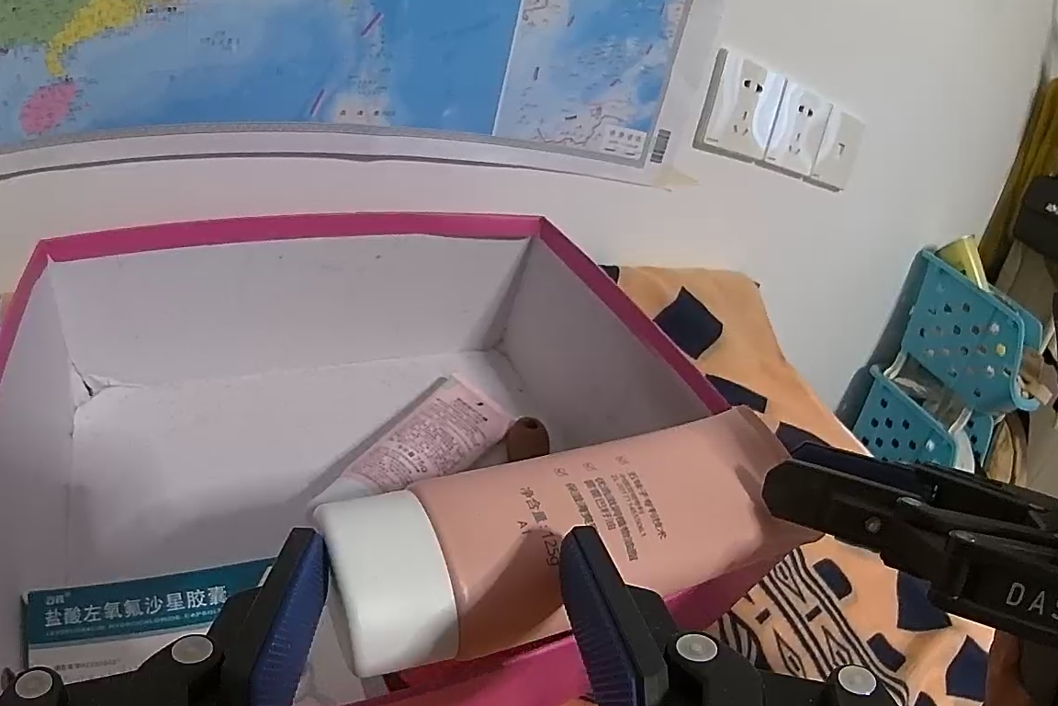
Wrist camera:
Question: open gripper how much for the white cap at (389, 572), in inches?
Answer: 0.9 in wide.

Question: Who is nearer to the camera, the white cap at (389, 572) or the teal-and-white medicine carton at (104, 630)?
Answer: The white cap, by the look of it.

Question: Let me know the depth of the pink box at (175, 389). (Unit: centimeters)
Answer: Somewhere near 30.6 cm.

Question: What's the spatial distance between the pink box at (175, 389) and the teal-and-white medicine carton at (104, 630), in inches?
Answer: The distance is about 6.9 in.

